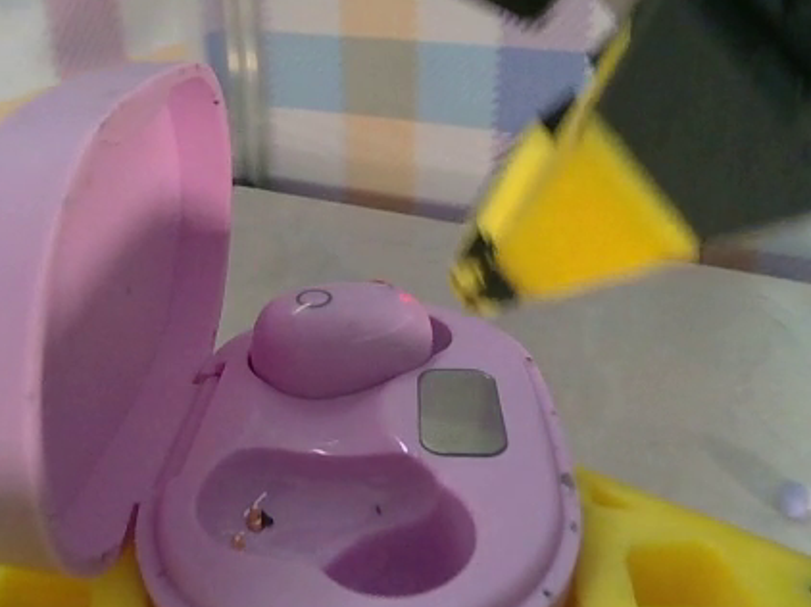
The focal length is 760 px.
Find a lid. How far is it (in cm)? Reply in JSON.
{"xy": [72, 342], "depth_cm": 7.0}
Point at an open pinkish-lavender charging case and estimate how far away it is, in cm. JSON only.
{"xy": [389, 534], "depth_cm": 6.7}
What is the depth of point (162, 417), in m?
0.081
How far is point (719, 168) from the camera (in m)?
0.150
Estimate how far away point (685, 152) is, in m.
0.151
